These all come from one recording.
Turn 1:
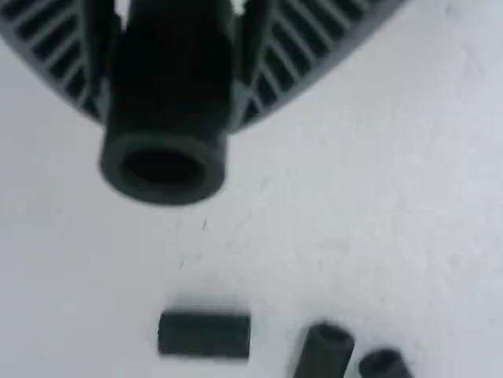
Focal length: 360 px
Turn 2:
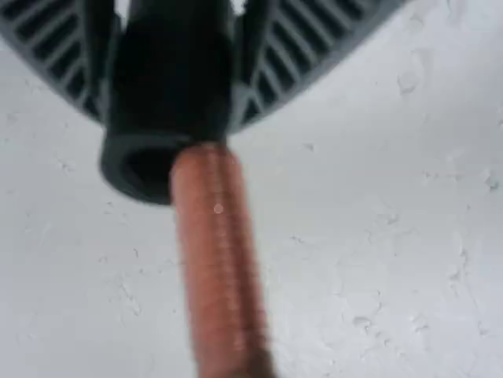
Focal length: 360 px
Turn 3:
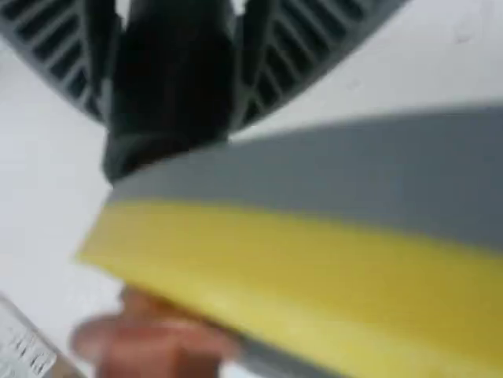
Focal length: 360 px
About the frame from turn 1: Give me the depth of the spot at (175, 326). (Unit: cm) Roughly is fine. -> About 23 centimetres
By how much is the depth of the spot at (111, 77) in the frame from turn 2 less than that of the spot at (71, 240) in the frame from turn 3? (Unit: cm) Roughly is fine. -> 18 centimetres
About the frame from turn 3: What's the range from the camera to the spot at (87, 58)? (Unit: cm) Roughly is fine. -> About 8 centimetres
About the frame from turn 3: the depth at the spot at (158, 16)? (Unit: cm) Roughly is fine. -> About 8 centimetres
